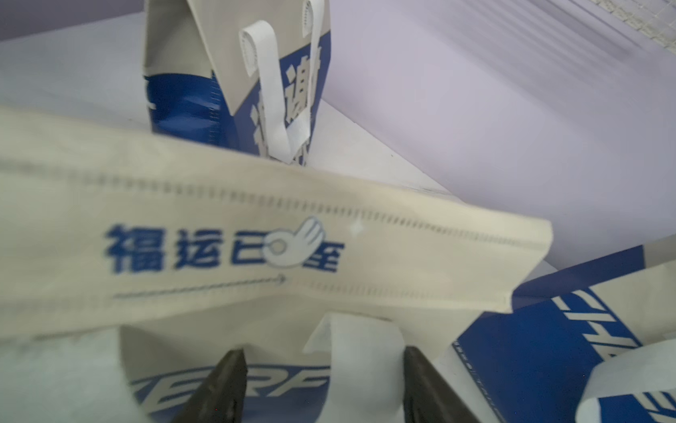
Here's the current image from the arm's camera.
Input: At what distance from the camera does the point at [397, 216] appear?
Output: Estimated at 82 millimeters.
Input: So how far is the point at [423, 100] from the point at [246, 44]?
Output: They're about 405 millimeters apart.
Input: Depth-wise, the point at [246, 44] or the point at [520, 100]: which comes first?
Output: Looks like the point at [246, 44].
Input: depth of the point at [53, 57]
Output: It's roughly 354 millimeters from the lens.
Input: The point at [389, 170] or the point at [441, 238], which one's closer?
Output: The point at [441, 238] is closer to the camera.
